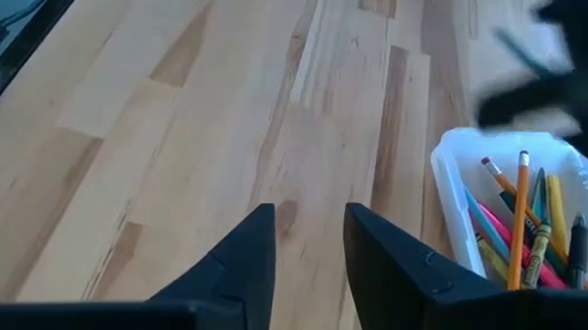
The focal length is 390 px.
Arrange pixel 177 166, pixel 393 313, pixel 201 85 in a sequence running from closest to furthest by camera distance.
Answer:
pixel 393 313, pixel 177 166, pixel 201 85

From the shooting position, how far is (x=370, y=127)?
358 mm

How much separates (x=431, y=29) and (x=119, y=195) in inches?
14.52

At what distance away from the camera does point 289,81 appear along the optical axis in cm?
36.3

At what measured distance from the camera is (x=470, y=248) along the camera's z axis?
0.936ft

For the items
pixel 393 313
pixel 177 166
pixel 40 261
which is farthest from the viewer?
pixel 177 166

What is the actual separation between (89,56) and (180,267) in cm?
20.6

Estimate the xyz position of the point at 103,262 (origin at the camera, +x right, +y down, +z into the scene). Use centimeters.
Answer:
(-13.1, 6.7, 26.0)

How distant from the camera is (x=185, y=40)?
36.1cm

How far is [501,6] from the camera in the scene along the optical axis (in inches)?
19.01

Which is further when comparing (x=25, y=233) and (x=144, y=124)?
(x=144, y=124)

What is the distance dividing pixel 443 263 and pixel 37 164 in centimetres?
30.3

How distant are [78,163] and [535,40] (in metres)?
0.505

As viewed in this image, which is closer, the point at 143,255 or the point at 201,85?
the point at 143,255

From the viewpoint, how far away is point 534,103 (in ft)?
0.662

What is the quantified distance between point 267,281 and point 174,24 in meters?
0.343

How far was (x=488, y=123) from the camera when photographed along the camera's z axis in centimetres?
21.8

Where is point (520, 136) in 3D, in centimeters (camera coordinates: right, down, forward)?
(19.5, -2.5, 34.3)

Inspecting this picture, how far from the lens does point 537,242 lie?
314 millimetres

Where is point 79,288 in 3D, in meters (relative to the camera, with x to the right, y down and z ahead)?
(-0.141, 0.082, 0.249)

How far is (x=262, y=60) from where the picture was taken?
14.51 inches

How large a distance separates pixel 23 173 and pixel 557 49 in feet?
1.840
